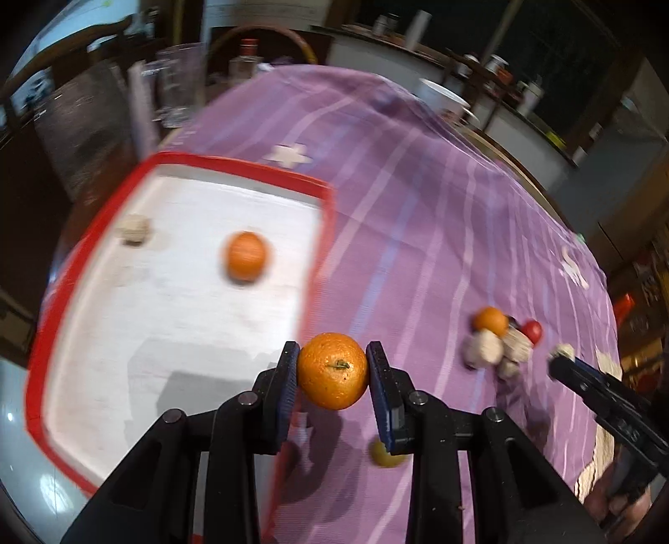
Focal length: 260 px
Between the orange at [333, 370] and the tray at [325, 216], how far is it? The distance is about 14.8 cm.
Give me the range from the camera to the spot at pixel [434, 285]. Roughly 23.6 cm from the viewpoint.
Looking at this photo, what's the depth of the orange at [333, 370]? About 10.0 cm from the camera.
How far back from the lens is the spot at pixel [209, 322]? Depth: 16.8 cm.
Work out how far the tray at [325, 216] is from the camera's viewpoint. Close to 21.6 cm.
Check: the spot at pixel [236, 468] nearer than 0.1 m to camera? yes
